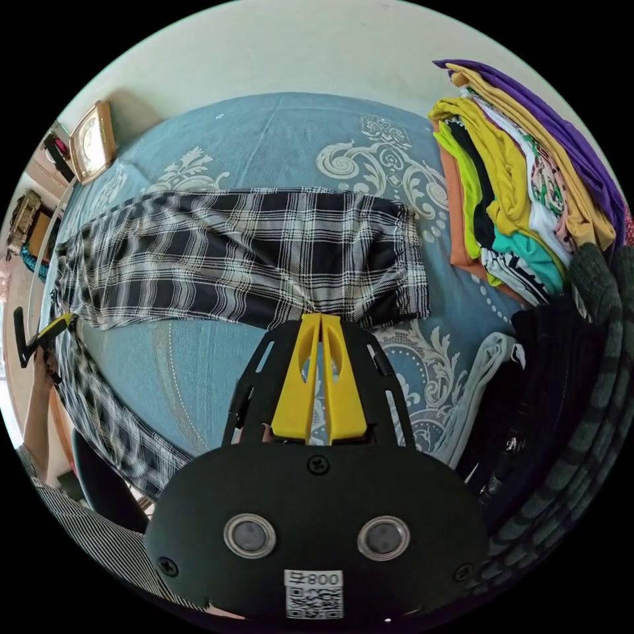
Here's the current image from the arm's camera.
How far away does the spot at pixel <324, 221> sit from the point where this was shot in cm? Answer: 21.7 cm
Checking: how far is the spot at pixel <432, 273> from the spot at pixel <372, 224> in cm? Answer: 10.3 cm
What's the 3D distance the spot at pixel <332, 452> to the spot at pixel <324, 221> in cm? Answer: 23.9 cm
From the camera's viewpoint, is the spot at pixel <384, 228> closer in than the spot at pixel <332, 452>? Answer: no
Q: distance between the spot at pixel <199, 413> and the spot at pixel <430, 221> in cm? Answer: 42.1 cm
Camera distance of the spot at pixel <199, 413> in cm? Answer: 19.5 cm
